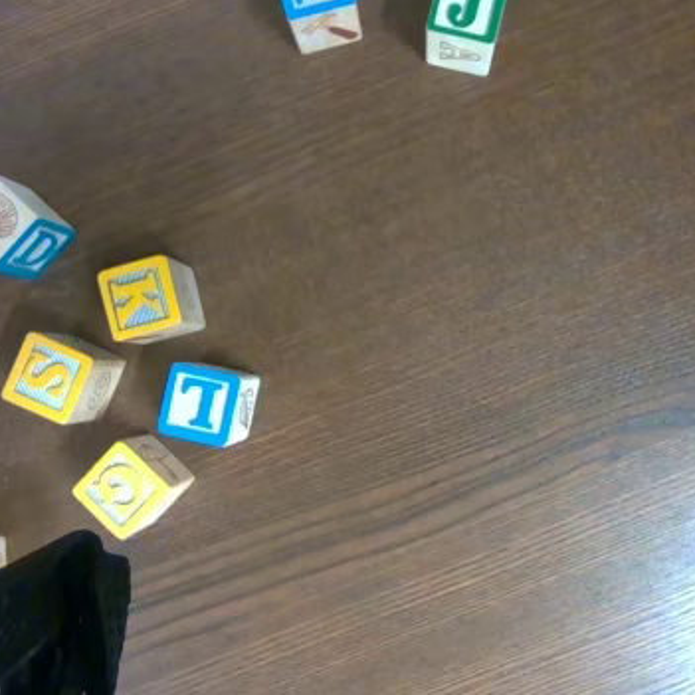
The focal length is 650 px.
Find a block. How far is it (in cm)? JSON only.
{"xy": [2, 220], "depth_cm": 26.9}
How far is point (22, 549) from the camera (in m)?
0.293
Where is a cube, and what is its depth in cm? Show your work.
Position in the image: (64, 375)
Opposite edges: (47, 416), (79, 342)
Size in the image = √((79 − 47)² + (416 − 342)²) = 81 px
True size ≈ 3.3 cm
Distance = focal length × true size ÷ size in the image = 650 × 3.3 ÷ 81 = 26.5 cm
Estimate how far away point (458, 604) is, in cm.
29.1
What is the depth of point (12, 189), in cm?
27.3
